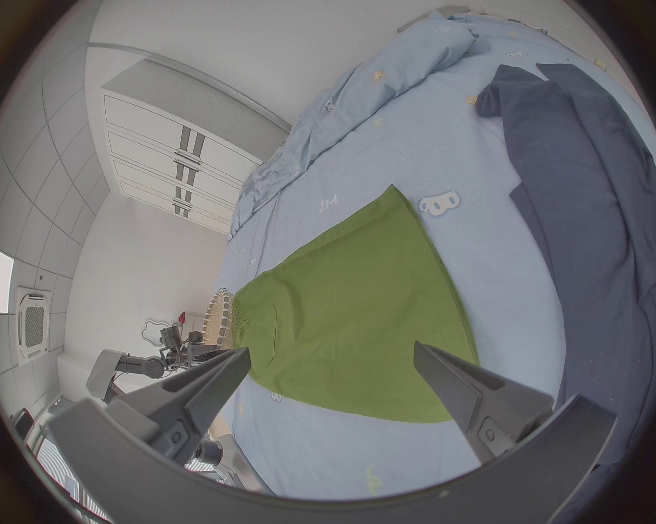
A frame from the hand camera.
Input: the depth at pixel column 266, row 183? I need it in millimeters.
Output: 704 mm
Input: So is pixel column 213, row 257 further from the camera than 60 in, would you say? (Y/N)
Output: Y
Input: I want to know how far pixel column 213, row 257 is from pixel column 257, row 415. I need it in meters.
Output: 2.739 m
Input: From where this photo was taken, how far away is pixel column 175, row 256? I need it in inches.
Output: 86.3 in
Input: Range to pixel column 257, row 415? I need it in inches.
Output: 12.7 in
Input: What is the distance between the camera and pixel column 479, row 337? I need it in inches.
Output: 4.8 in
